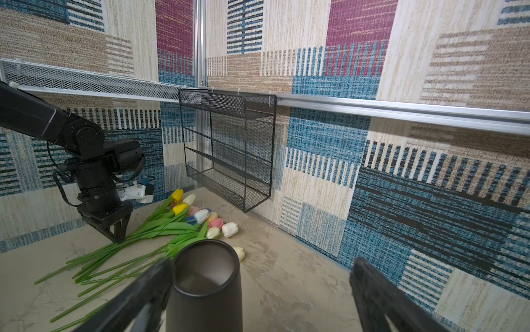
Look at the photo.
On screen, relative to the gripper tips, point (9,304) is lower.
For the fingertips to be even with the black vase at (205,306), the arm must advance 3 centimetres.
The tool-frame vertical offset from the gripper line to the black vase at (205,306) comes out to 9 centimetres down.
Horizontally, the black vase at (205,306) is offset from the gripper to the left.
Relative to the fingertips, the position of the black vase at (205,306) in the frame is lower.
